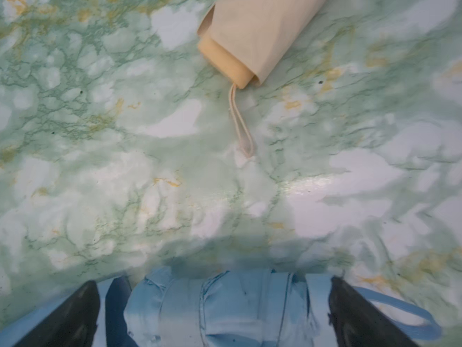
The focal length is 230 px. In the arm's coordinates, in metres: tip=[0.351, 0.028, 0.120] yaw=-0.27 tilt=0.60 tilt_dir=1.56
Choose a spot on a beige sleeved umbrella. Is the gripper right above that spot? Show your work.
Beige sleeved umbrella: pixel (276, 8)
Where the gripper would land: (229, 238)
Gap right in the picture: about 0.038 m
Gap up in the picture: about 0.160 m
Picture right, in the arm's axes = (cos(yaw), sin(yaw)) = (cos(-0.27), sin(-0.27)) = (0.964, -0.267)
Picture up, in the arm's axes = (-sin(yaw), cos(yaw)) = (0.267, 0.964)
Move = gap right * picture right + gap up * picture up = 0.038 * (0.964, -0.267) + 0.160 * (0.267, 0.964) = (0.079, 0.144) m
Goal = tip + move = (0.351, 0.028) + (0.079, 0.144) = (0.430, 0.172) m
Distance to move = sqrt(0.079^2 + 0.144^2) = 0.164 m
Lined up (within 0.02 m)? 0.164 >= 0.02, so no
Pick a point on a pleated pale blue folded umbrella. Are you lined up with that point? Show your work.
Pleated pale blue folded umbrella: pixel (222, 318)
Where the gripper would land: (229, 238)
Gap right in the picture: about -0.003 m
Gap up in the picture: about -0.042 m
Picture right, in the arm's axes = (cos(yaw), sin(yaw)) = (cos(-0.27), sin(-0.27)) = (0.964, -0.267)
Picture up, in the arm's axes = (-sin(yaw), cos(yaw)) = (0.267, 0.964)
Move = gap right * picture right + gap up * picture up = -0.003 * (0.964, -0.267) + (-0.042) * (0.267, 0.964) = (-0.014, -0.040) m
Goal = tip + move = (0.351, 0.028) + (-0.014, -0.040) = (0.337, -0.012) m
Distance to move = sqrt((-0.014)^2 + (-0.040)^2) = 0.042 m
Lined up (within 0.02 m)? 0.042 >= 0.02, so no
